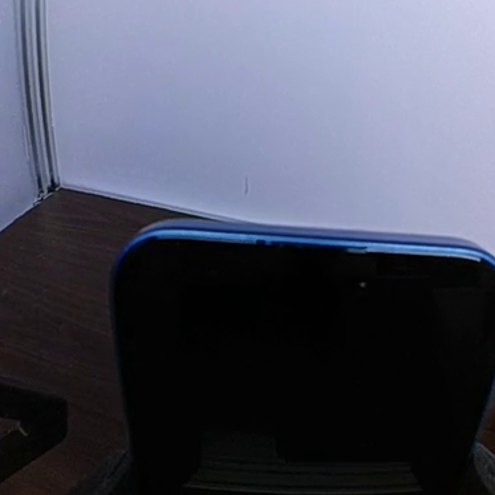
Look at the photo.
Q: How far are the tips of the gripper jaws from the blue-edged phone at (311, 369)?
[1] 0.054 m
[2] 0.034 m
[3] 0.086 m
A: 2
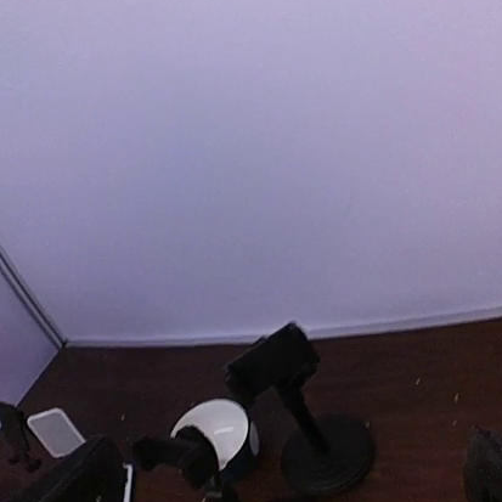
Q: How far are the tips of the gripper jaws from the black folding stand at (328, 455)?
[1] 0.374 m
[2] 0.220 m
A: 1
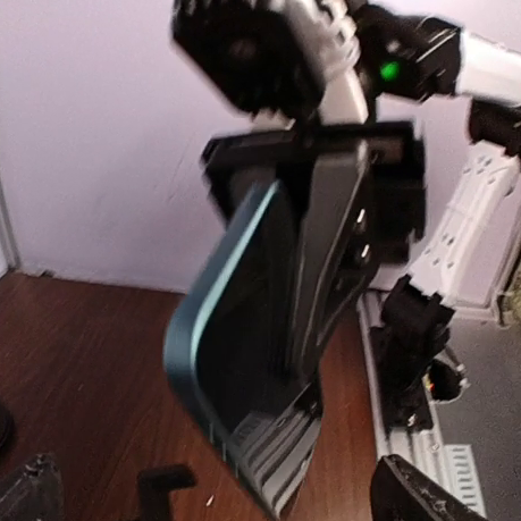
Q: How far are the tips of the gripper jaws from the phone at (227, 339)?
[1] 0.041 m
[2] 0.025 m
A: 1
